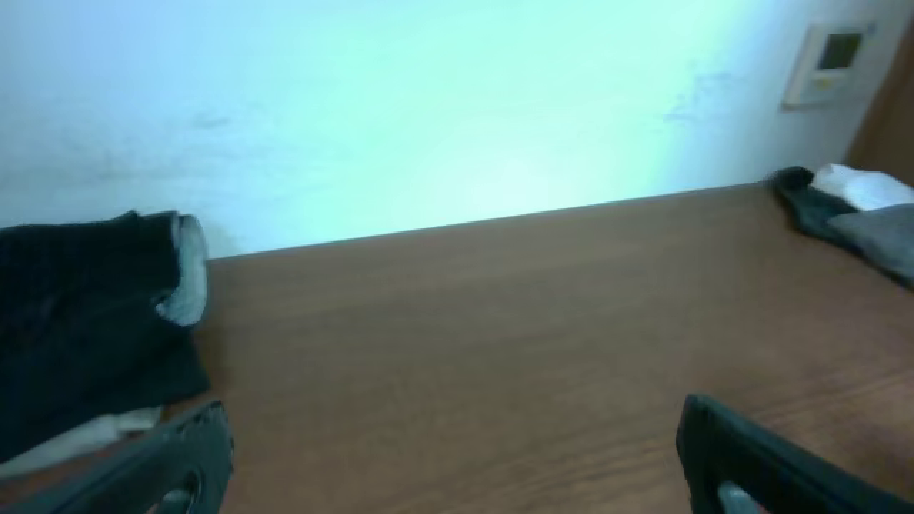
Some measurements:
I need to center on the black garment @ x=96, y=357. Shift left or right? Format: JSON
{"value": "left"}
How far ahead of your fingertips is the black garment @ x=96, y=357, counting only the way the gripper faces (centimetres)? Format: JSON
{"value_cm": 20.1}
